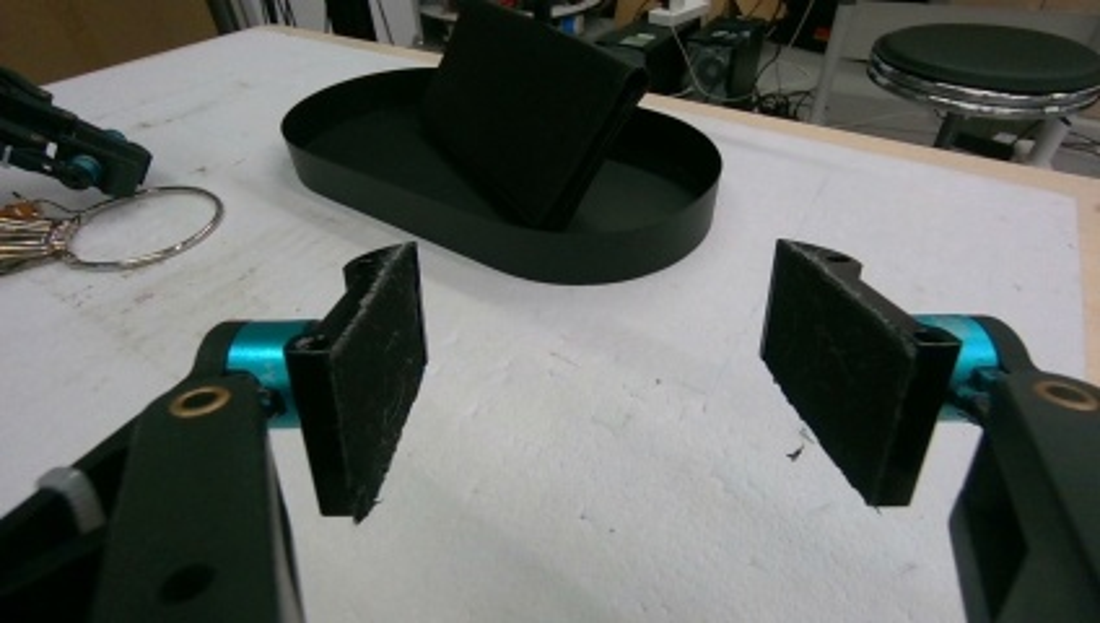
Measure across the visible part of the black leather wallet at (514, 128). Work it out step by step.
Actual size ~ 9.5 cm
Opposite edges: (485, 191), (559, 34)
Size in the image = sqrt((559 - 485)**2 + (191 - 34)**2) = 174 px
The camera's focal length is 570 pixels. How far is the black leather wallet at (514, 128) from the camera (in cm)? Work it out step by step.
Distance from the camera = focal length * actual size / size in the image = 570 * 9.5 / 174 = 31.1 cm
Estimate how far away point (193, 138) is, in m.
0.427
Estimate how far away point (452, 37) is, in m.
0.389
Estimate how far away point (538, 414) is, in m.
0.215
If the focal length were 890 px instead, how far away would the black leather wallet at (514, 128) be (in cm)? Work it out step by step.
Distance from the camera = focal length * actual size / size in the image = 890 * 9.5 / 174 = 48.6 cm
